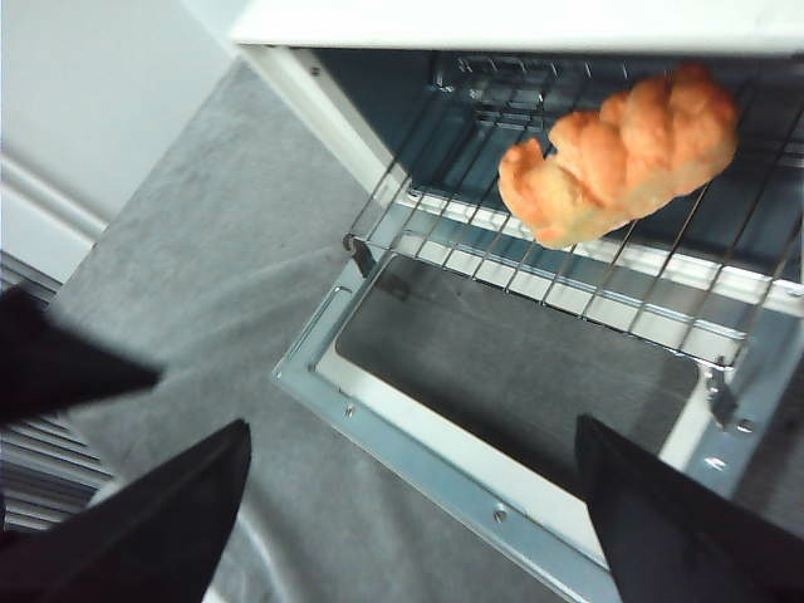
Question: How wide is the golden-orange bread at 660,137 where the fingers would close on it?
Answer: ~0.053 metres

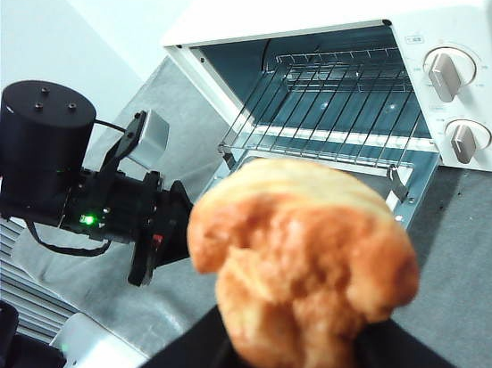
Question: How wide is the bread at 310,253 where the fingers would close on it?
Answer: ~0.043 metres

